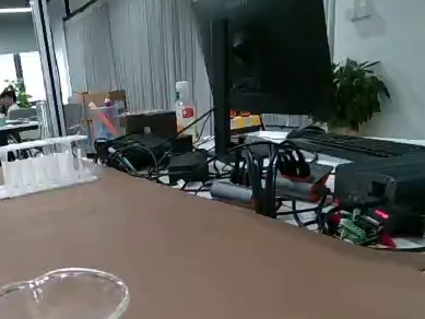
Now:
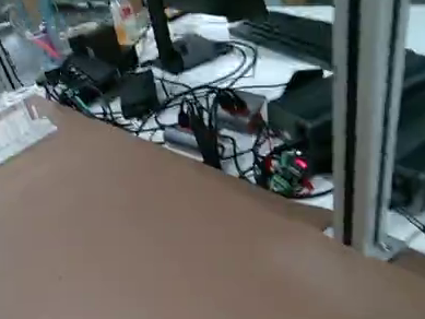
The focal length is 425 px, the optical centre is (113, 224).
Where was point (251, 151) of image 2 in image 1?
[314, 210]
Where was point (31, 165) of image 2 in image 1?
[61, 198]
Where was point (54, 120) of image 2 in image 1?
[96, 173]
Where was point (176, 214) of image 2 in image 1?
[219, 244]
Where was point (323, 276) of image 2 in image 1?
out of view
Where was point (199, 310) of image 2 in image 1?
out of view
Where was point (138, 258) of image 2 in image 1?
[164, 272]
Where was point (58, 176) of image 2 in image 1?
[87, 207]
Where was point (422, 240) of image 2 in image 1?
out of view
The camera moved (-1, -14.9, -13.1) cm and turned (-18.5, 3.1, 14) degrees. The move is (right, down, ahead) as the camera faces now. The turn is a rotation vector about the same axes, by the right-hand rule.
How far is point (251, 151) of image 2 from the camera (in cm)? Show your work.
Same point in image 1: (314, 210)
Lens distortion: small
Without the rotation = (314, 210) rotated by (18.5, -3.1, -14) degrees = (275, 19)
Parallax in y = 19 - 151 = -132 px
Pixels from centre = 19 - 224 = -205 px
Depth = (focal length * move down - pixels from centre * move ahead) / parallax = (425 * (-14.9) - (-205) * (-13.1)) / (-132) = (-6332.5 - 2685.5) / (-132) = -9018 / (-132) = 68.3 cm
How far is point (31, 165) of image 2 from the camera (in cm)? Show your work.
Same point in image 1: (61, 198)
Lens distortion: small
Without the rotation = (61, 198) rotated by (18.5, -3.1, -14) degrees = (10, 71)
Parallax in y = 71 - 165 = -94 px
Pixels from centre = 71 - 224 = -153 px
Depth = (focal length * move down - pixels from centre * move ahead) / parallax = (425 * (-14.9) - (-153) * (-13.1)) / (-94) = (-6332.5 - 2004.3) / (-94) = -8336.8 / (-94) = 88.7 cm
